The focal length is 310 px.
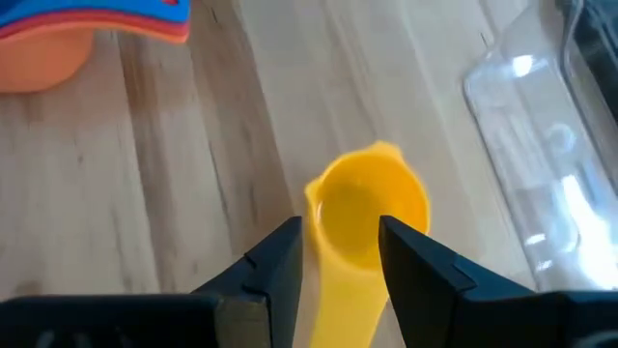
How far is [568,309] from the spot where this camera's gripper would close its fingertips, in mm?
75

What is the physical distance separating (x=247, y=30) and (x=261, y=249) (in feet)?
0.682

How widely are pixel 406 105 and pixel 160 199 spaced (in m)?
0.192

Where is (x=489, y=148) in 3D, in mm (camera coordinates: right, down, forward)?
(144, -22, 257)

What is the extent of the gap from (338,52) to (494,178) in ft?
0.529

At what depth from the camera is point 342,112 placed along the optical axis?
236 millimetres

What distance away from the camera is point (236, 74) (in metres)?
0.225

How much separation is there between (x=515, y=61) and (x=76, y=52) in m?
0.349

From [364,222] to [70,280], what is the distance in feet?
0.586

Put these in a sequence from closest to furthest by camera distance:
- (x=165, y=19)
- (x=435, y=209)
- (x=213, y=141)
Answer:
(x=165, y=19), (x=213, y=141), (x=435, y=209)

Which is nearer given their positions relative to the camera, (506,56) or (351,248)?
(351,248)

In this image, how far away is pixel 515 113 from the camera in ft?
0.896

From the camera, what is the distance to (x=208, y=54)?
0.734 feet

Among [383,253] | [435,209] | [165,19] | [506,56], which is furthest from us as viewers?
[506,56]

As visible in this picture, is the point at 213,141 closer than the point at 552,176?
Yes

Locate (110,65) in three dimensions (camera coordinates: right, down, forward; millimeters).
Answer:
(-136, -73, 206)

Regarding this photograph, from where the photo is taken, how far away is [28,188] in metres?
0.178

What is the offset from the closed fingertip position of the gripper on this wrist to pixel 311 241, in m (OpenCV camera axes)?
(-0.013, 0.025, 0.099)

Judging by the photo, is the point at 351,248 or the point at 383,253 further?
the point at 351,248

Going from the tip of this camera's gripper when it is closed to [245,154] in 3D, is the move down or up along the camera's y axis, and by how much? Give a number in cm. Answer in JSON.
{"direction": "up", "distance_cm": 3.3}

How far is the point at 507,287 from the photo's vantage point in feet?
0.197

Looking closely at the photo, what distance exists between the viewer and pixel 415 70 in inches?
10.30

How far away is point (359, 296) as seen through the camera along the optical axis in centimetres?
20.5

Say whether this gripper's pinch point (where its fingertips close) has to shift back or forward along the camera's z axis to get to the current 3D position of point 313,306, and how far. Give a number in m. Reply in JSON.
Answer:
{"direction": "forward", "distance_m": 0.088}

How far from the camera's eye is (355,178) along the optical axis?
0.707 feet

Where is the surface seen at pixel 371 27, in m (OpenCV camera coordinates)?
(0.047, -0.124, 0.262)

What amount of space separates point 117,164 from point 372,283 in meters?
0.179
